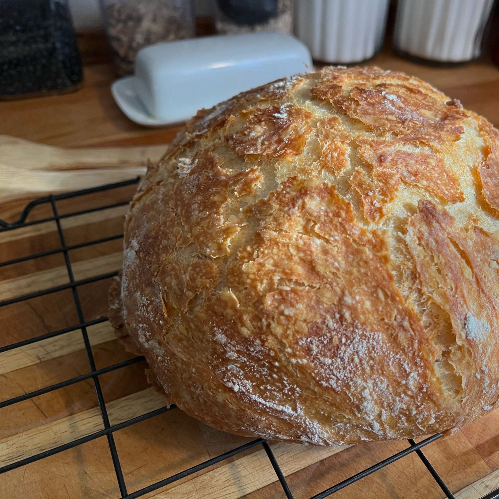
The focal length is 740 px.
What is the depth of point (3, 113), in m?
0.59
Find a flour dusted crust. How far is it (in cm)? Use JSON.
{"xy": [339, 264], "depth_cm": 36.7}
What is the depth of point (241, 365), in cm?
36.7
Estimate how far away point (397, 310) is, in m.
0.36
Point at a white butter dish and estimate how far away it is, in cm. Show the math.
Position in the image: (205, 74)
Edge pixels: (115, 98), (304, 46)
Size in pixels = sqrt((304 - 115)^2 + (98 - 46)^2) = 196 px
Physical size: about 15.6 cm
Depth = focal length * physical size / size in pixels = 740 * 15.6 / 196 = 58.9 cm
